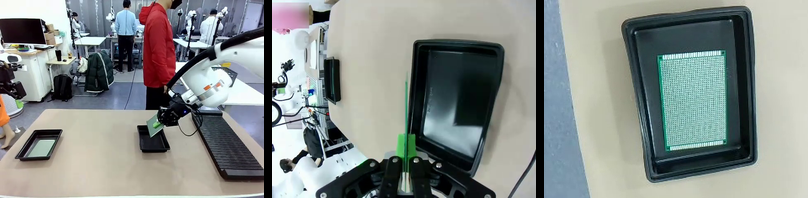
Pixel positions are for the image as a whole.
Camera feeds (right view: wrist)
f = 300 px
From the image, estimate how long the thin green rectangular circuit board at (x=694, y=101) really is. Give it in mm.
It's 117mm long.
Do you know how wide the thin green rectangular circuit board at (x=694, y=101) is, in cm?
Close to 7.8cm.
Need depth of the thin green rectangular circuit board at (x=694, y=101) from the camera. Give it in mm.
356mm, roughly.
